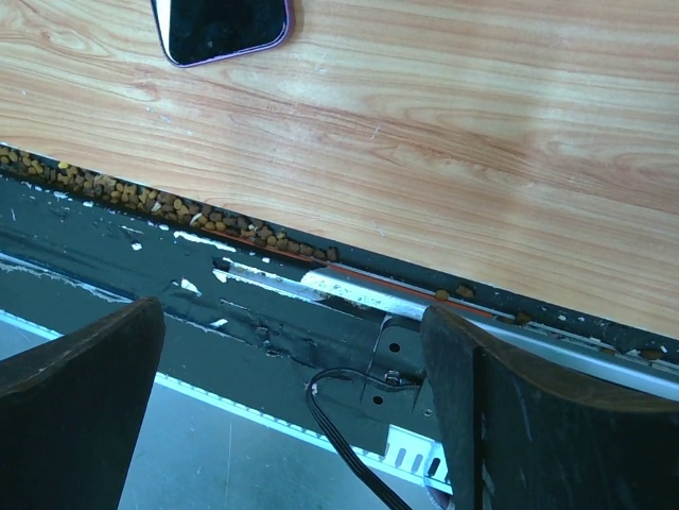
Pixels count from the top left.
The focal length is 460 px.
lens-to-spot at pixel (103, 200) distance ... 29 cm
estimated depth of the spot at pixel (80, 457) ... 9 cm
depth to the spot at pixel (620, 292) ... 23 cm
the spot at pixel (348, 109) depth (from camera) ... 22 cm
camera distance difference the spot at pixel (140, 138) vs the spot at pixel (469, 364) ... 16 cm
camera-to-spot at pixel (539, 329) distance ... 25 cm
